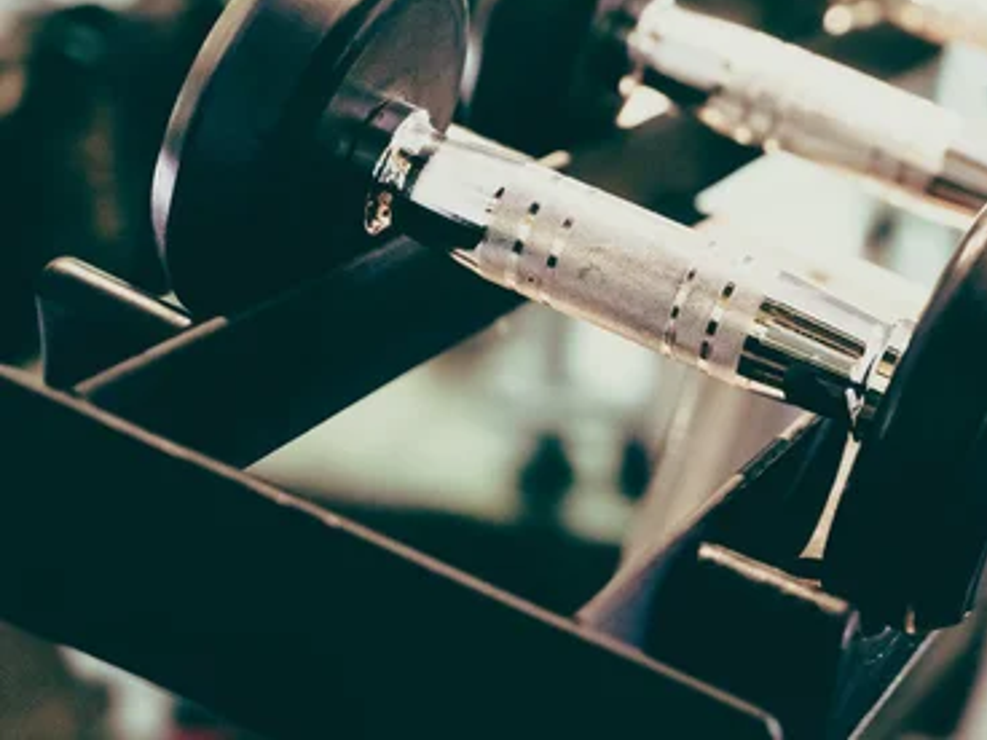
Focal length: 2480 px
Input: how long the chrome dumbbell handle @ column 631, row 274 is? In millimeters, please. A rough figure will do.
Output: about 143 millimetres
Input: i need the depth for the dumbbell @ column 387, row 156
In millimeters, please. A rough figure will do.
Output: about 649 millimetres
